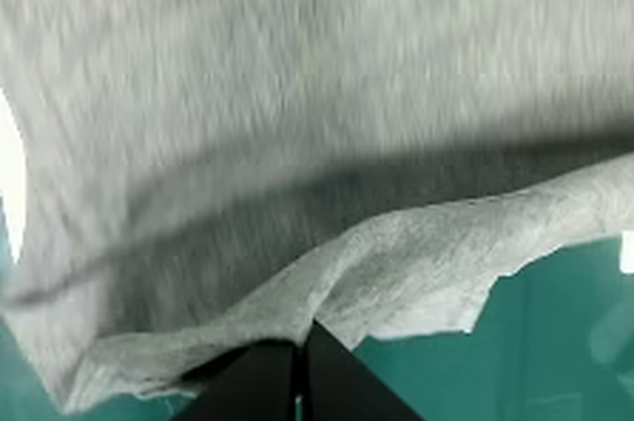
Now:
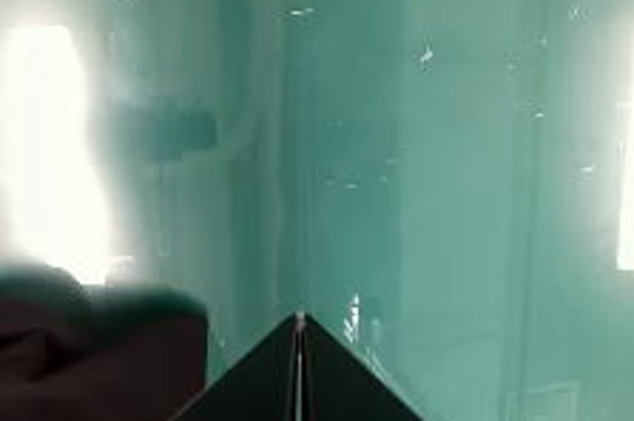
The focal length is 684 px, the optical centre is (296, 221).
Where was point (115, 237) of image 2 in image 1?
out of view
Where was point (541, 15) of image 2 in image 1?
out of view
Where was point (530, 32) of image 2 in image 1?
out of view
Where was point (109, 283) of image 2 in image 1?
out of view
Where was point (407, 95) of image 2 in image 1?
out of view
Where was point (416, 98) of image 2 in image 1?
out of view
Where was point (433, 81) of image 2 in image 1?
out of view
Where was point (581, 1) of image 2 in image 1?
out of view
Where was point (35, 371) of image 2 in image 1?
out of view
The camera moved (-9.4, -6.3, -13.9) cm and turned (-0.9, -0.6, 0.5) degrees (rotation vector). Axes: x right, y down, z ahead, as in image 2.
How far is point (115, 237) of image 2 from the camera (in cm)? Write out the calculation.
In image 1: out of view, so can't triangulate
Estimated depth ~ 36.1 cm
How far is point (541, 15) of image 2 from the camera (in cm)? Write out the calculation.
In image 1: out of view, so can't triangulate
Estimated depth ~ 38.2 cm
